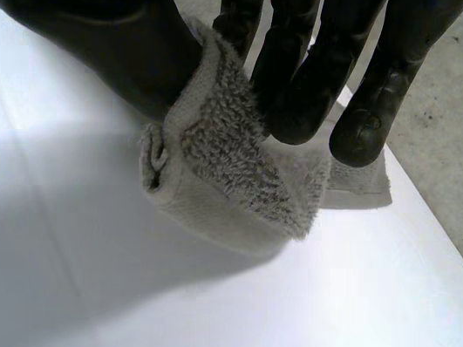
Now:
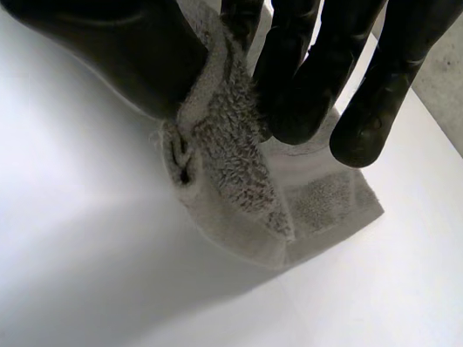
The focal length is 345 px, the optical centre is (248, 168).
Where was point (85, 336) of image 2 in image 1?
out of view
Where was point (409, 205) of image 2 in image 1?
[413, 310]
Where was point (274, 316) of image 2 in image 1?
out of view
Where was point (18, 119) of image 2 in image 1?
out of view
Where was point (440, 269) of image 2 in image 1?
out of view
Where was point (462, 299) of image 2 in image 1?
out of view
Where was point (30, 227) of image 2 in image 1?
out of view
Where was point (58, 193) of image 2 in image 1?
out of view
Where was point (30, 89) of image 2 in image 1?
out of view
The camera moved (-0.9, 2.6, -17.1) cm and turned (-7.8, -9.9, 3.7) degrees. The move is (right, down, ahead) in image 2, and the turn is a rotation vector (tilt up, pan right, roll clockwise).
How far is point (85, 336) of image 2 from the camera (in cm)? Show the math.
Match in image 1: out of view, so can't triangulate
Estimated depth ~ 20.2 cm
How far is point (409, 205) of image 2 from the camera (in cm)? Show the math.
Match in image 1: (413, 310)
Lens distortion: small
Without the rotation = (413, 310) rotated by (7.8, 9.9, -3.7) degrees = (492, 256)
Shift in x = 492 - 409 = 83 px
Pixels from centre = 492 - 248 = 244 px
Depth = (focal length * move right - pixels from centre * move ahead) / shift = (345 * (-0.9) - 244 * (-17.1)) / 83 = (-310.5 - (-4172.4)) / 83 = 3861.9 / 83 = 46.5 cm
